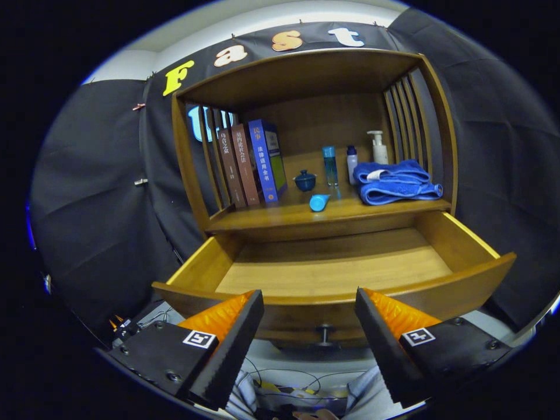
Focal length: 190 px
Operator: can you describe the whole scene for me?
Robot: a wooden shelf unit stands against dark fabric, with thick books on the left, a few small containers in the middle and a folded blue towel on the right. its drawer is pulled open and looks empty. two black gripper fingers with orange pads reach in from the bottom, and colorful cutout letters hang above.
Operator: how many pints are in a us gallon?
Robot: there are 8 pints in a us gallon.
Operator: From the camera's viewpoint, is the drawer located at column 334, row 274 closer in than the spot at column 368, row 105? (Y/N)
Robot: Y
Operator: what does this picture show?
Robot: it's a fisheye view of a robot gripper in front of a wooden shelf unit with an open drawer, with books, bottles and a blue towel on the shelf.
Operator: Give the depth of the spot at column 421, row 279 relative to the camera. (in metres)
Robot: 0.256m
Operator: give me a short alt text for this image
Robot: gripper facing a small wooden shelf with its drawer pulled open.
Operator: What's the distance to the point located at column 340, row 211 from the camera position in metres?
Robot: 0.365m
Operator: Please determine how far apart the spot at column 331, row 283 and the point located at column 340, row 211 are. (in metres)
Robot: 0.164m
